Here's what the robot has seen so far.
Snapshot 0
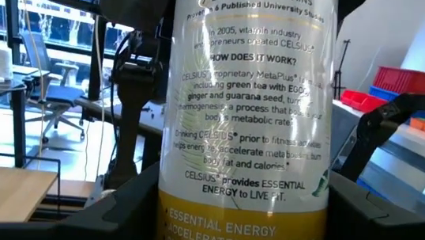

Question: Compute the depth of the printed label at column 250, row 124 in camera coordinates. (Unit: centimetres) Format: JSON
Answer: {"estimate_cm": 6.6}

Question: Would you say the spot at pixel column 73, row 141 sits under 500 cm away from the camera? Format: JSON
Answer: {"estimate": true}

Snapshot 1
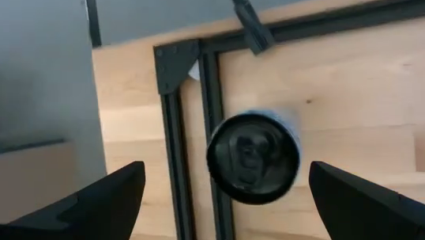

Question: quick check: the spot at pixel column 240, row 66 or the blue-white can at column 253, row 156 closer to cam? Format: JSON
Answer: {"estimate": "blue-white can at column 253, row 156"}

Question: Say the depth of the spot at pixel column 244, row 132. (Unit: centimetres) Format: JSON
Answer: {"estimate_cm": 15.7}

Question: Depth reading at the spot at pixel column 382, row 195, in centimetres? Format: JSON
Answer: {"estimate_cm": 7.4}

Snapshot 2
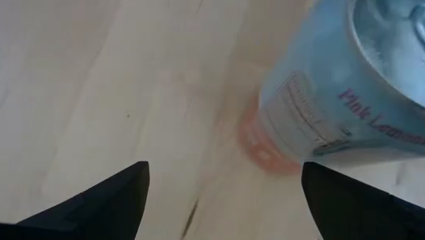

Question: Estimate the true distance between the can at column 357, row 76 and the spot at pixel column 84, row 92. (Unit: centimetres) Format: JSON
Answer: {"estimate_cm": 16.8}

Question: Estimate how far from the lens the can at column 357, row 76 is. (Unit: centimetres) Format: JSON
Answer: {"estimate_cm": 7.4}

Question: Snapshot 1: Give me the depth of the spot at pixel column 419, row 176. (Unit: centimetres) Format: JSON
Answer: {"estimate_cm": 25.7}

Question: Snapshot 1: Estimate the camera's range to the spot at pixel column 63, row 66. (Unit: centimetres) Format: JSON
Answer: {"estimate_cm": 129.1}

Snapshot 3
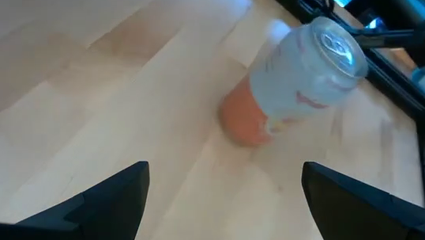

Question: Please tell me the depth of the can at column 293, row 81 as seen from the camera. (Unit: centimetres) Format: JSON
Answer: {"estimate_cm": 19.4}

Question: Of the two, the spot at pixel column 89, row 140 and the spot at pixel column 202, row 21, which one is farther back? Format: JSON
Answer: {"estimate": "spot at pixel column 202, row 21"}

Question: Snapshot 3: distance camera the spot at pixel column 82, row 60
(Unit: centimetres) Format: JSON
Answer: {"estimate_cm": 22.2}

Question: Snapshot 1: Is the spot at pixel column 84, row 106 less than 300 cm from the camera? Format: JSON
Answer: {"estimate": true}

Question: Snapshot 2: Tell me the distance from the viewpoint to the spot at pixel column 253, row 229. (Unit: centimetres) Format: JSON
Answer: {"estimate_cm": 17.0}

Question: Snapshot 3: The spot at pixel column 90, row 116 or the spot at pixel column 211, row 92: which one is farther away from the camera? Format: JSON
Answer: {"estimate": "spot at pixel column 211, row 92"}

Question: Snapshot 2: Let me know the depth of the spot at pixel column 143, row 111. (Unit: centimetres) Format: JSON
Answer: {"estimate_cm": 18.0}

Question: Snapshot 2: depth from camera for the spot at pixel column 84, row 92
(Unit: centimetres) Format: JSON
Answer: {"estimate_cm": 17.7}

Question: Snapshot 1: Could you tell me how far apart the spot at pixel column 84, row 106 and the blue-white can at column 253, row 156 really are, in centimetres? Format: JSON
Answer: {"estimate_cm": 131.2}

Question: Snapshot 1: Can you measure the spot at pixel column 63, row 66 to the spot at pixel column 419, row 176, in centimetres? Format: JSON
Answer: {"estimate_cm": 145.9}

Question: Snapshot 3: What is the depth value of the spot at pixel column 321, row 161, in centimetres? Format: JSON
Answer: {"estimate_cm": 31.2}

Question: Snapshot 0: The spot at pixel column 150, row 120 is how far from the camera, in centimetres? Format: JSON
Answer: {"estimate_cm": 100.7}

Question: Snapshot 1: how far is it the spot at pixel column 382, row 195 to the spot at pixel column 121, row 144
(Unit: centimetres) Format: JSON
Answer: {"estimate_cm": 35.0}

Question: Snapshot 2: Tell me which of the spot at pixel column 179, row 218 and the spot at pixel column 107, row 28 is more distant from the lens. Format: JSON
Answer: {"estimate": "spot at pixel column 107, row 28"}

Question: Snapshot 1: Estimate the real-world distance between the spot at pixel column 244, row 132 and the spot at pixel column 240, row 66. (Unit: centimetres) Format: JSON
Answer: {"estimate_cm": 16.3}

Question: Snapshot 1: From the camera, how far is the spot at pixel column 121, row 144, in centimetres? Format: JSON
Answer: {"estimate_cm": 37.2}

